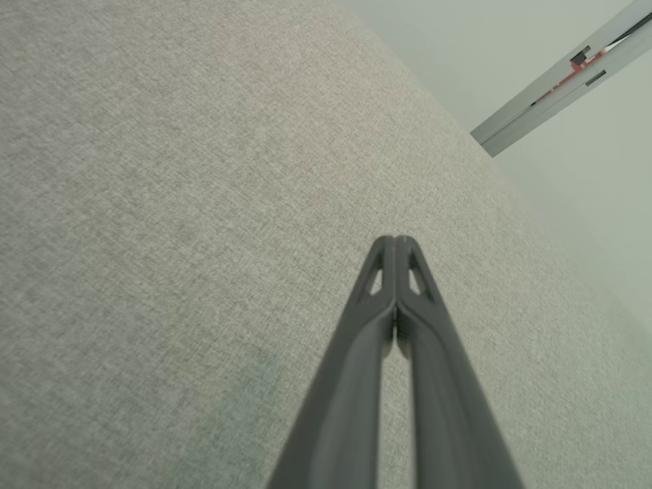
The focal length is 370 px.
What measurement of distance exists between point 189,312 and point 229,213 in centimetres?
4.8

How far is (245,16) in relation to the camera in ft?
0.82

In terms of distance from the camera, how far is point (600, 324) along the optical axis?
1.103 feet

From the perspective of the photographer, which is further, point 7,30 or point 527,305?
point 527,305

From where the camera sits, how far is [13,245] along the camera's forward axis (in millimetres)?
131

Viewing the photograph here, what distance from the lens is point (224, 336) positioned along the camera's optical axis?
0.15 m

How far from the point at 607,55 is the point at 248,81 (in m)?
0.61

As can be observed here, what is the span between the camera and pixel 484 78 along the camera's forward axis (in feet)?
2.03

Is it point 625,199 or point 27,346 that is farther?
point 625,199

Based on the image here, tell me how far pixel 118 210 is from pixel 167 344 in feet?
0.18

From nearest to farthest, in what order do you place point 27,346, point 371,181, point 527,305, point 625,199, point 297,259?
point 27,346
point 297,259
point 371,181
point 527,305
point 625,199

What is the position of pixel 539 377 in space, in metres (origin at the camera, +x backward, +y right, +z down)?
(-0.240, 0.148, 0.094)

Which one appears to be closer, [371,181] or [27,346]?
[27,346]

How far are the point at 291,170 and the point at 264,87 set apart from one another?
0.197 ft

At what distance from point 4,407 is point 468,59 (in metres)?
0.71

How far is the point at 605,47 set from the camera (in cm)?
50.4

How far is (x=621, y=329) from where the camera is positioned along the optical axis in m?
0.37

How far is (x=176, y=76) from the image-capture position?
0.636 feet

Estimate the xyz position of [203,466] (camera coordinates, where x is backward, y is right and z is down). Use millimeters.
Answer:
(-132, -41, 75)

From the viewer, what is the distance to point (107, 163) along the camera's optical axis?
0.514ft

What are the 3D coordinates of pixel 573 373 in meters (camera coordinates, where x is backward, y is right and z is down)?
(-0.266, 0.194, 0.103)

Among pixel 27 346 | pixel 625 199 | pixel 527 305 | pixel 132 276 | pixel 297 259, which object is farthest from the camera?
pixel 625 199

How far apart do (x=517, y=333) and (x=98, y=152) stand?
0.26 m
